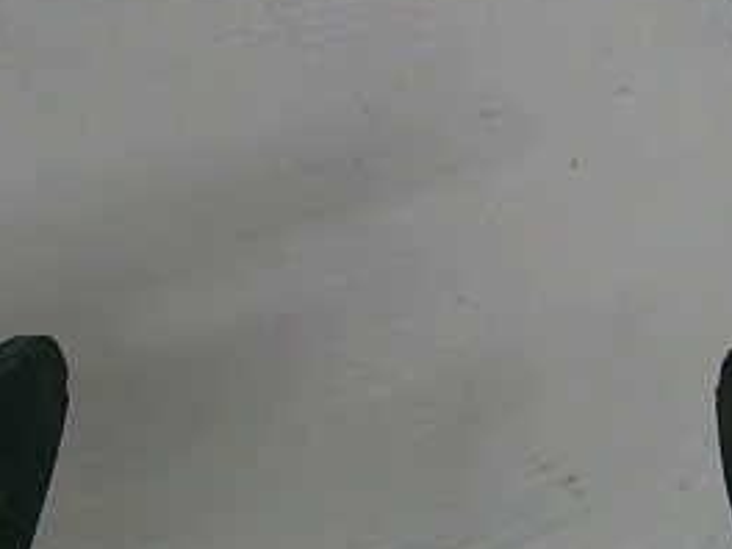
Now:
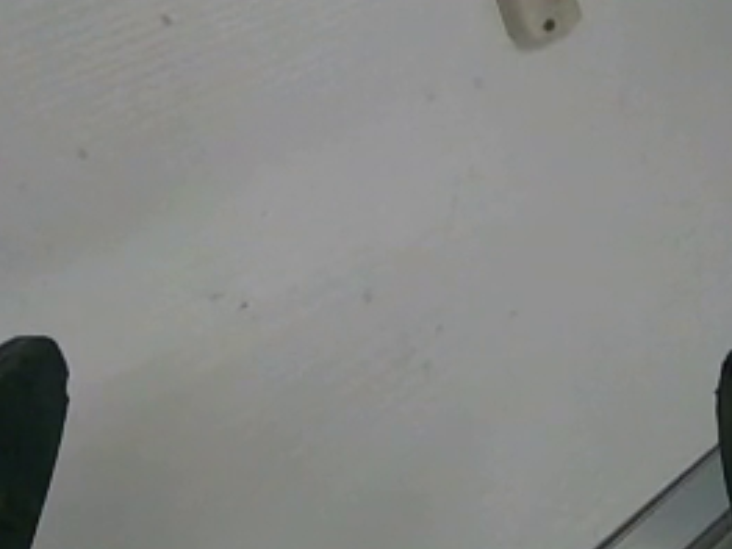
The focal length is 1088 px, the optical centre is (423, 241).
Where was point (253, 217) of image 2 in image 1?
[602, 388]
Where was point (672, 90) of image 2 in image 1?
out of view
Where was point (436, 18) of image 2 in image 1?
out of view
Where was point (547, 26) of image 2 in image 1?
out of view
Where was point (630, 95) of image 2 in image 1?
out of view
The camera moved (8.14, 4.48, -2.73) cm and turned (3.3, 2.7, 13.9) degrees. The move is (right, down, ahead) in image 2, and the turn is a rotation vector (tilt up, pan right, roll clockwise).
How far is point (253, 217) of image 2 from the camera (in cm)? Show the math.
Same point in image 1: (602, 388)
Lens distortion: small
With the camera's turn undone = (602, 388) rotated by (-3.3, -2.7, -13.9) degrees = (589, 409)
Shift in x = 589 − 253 = 336 px
Pixels from centre = 589 − 423 = 166 px
Depth = (focal length × move right − pixels from centre × move ahead) ÷ shift = (1088 × 8.14 − 166 × (-2.73)) ÷ 336 = (8856.32 − (-453.18)) ÷ 336 = 9309.5 ÷ 336 = 27.7 cm
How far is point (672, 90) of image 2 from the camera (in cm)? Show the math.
Same point in image 1: out of view, so can't triangulate
Depth ≈ 35.5 cm
